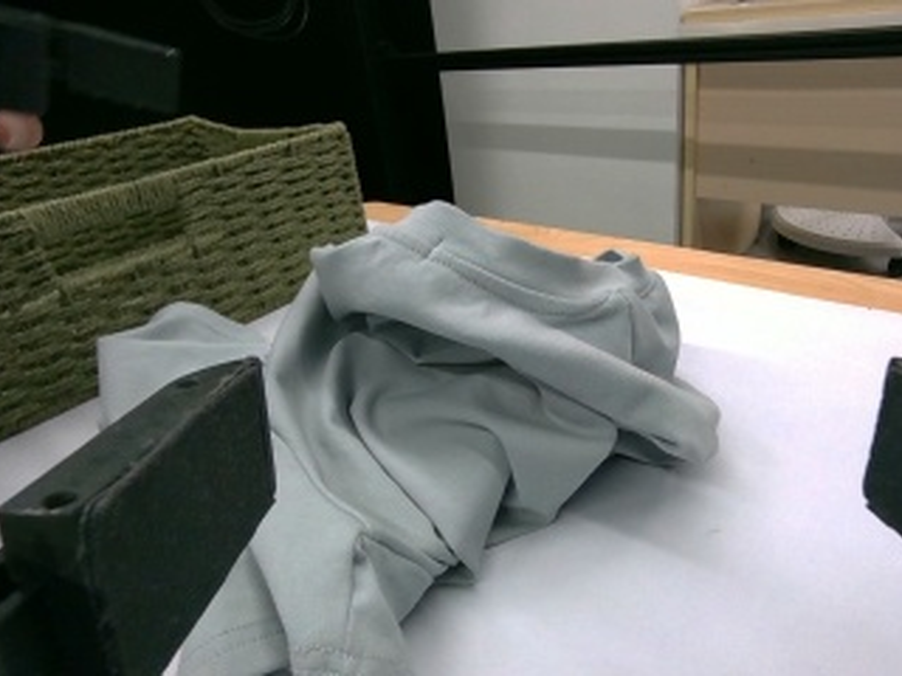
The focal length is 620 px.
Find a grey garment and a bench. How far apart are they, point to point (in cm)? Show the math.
Grey garment: pixel (466, 381), depth ≈ 25.5 cm
Bench: pixel (787, 477), depth ≈ 26.2 cm
Difference across the image ≈ 14.4 cm
Depth difference = 26.2 − 25.5 = 0.7 cm
Distance = √(difference across the image² + depth difference²) = √(14.4² + 0.7²) = 14.4 cm
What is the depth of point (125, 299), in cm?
39.1
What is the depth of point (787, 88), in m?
1.300
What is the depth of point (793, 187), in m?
1.398
